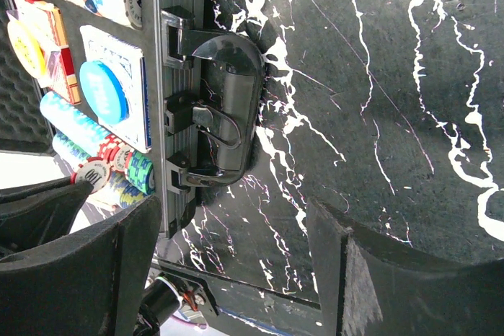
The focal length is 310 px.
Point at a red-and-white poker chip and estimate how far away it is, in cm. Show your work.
Location: (93, 171)
Opposite edges: (78, 166), (107, 181)
Apparent size = √((107 - 78)² + (181 - 166)²) = 33 px
Actual size ≈ 3.1 cm
Distance = focal length × actual size / apparent size = 310 × 3.1 / 33 = 29.1 cm
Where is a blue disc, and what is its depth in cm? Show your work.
Location: (102, 87)
Opposite edges: (91, 61), (116, 123)
Apparent size = √((116 - 91)² + (123 - 61)²) = 67 px
Actual size ≈ 4.8 cm
Distance = focal length × actual size / apparent size = 310 × 4.8 / 67 = 22.2 cm
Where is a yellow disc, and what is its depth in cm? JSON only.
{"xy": [25, 44], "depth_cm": 27.7}
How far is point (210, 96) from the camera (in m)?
0.27
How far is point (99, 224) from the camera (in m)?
0.11
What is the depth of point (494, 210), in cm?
17.5
